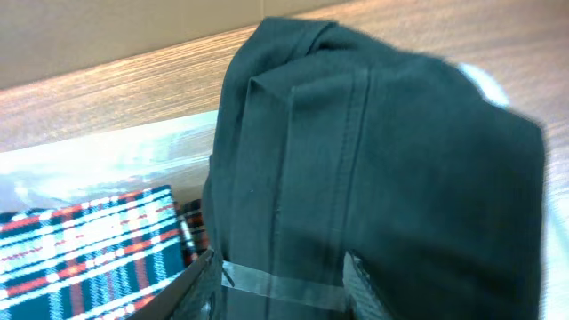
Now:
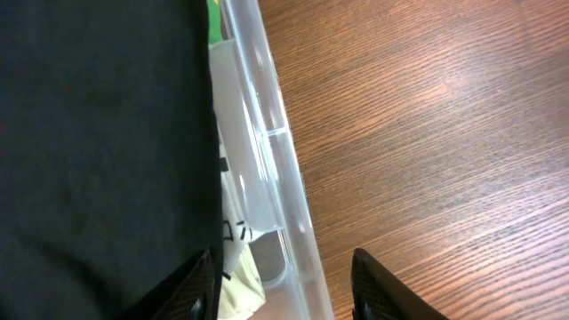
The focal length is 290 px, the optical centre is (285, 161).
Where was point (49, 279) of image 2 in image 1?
out of view
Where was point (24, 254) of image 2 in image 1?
out of view
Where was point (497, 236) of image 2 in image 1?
out of view
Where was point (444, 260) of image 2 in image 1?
out of view
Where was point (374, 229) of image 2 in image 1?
out of view
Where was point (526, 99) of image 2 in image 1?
out of view
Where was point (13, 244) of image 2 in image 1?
out of view
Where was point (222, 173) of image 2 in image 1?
out of view
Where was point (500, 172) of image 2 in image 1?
out of view
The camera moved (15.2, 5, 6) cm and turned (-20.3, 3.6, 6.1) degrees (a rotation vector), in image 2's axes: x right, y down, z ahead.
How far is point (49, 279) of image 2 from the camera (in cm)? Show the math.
Same point in image 1: out of view, so can't triangulate
Estimated depth ≈ 21.2 cm
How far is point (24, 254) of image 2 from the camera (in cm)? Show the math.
Same point in image 1: out of view, so can't triangulate
Estimated depth ≈ 20.8 cm
